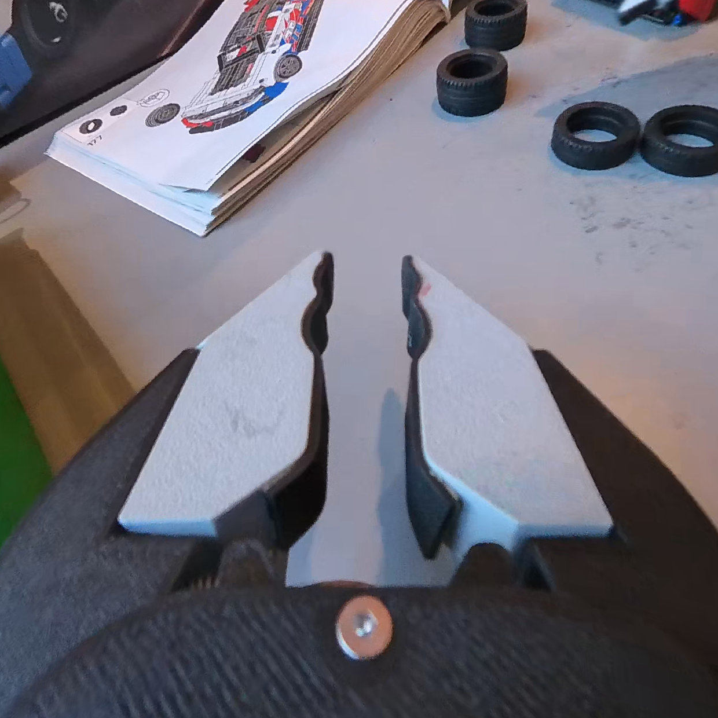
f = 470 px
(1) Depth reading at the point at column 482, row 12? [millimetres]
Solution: 310
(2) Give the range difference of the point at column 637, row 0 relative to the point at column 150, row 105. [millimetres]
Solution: -159
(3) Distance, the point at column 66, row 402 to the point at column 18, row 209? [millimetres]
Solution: 177
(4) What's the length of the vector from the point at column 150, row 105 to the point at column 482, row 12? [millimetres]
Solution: 259
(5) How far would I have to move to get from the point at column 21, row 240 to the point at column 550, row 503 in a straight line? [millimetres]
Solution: 339
